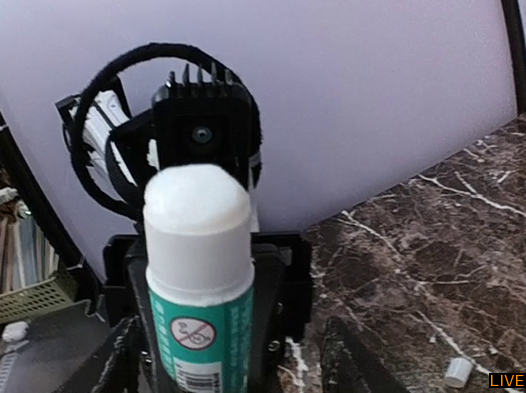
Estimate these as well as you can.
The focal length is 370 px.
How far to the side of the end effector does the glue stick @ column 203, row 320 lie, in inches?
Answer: 0.2 inches left, roughly.
